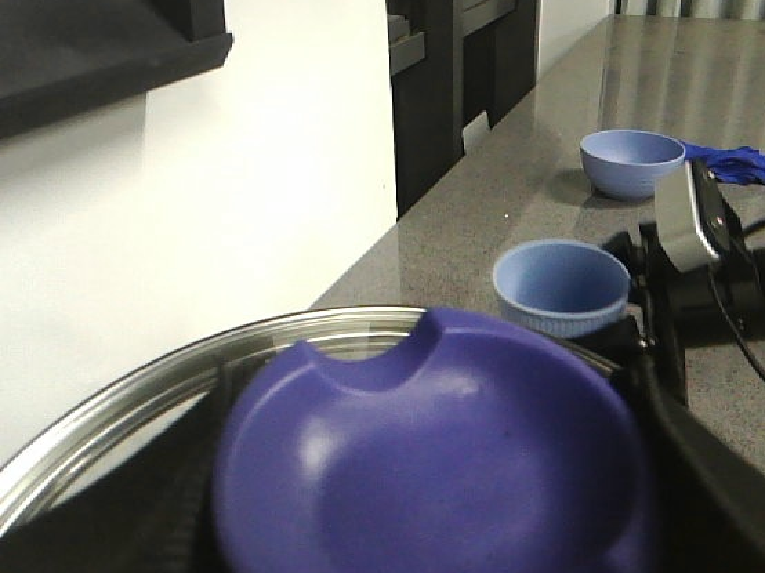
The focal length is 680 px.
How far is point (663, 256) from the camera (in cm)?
44.3
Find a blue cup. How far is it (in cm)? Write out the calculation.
Location: (562, 287)
Opposite edges: (493, 273), (626, 300)
Size in the image = √((626 − 493)² + (300 − 273)²) = 136 px
Actual size ≈ 8.9 cm
Depth = focal length × actual size ÷ size in the image = 680 × 8.9 ÷ 136 = 44.5 cm
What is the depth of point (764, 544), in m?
0.063
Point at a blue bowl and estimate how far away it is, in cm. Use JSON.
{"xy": [609, 163], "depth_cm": 92.4}
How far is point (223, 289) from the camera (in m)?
0.580
